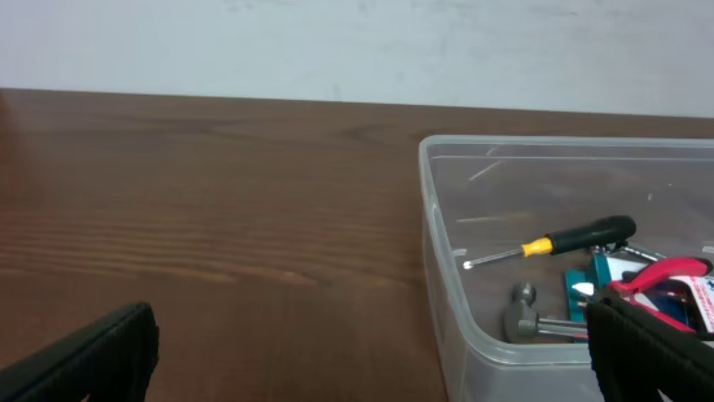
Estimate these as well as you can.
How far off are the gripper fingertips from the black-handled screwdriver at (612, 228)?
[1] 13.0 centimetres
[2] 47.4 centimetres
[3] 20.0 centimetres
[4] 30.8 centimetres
[4]
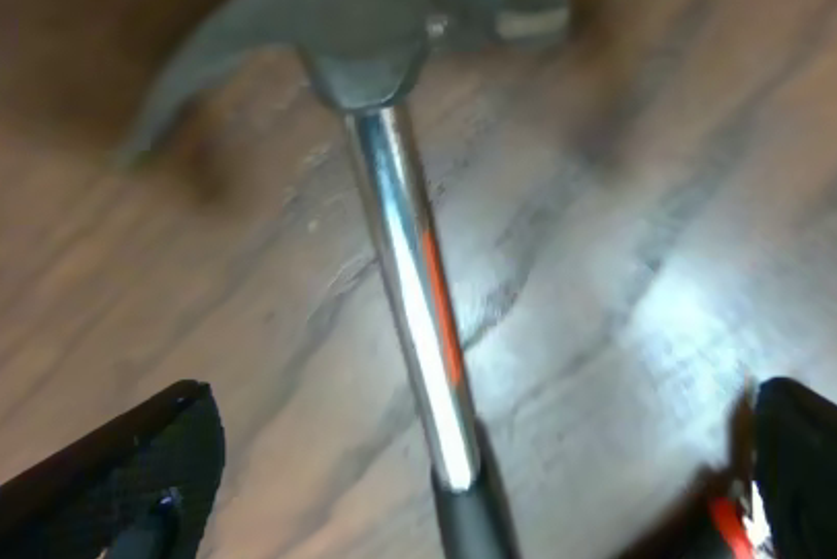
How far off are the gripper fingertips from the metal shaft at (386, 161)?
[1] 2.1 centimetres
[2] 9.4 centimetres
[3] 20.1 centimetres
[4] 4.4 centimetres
[4]
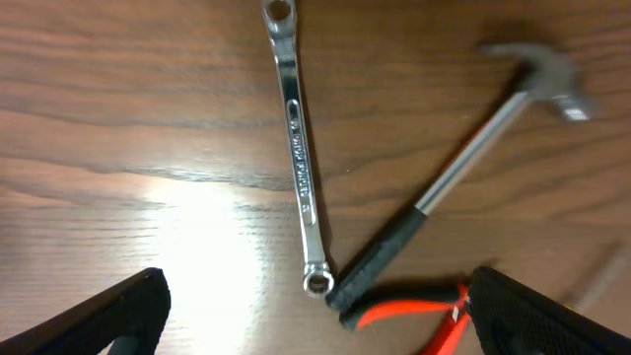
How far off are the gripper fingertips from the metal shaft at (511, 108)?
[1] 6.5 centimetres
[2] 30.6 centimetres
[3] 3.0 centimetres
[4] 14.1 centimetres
[4]
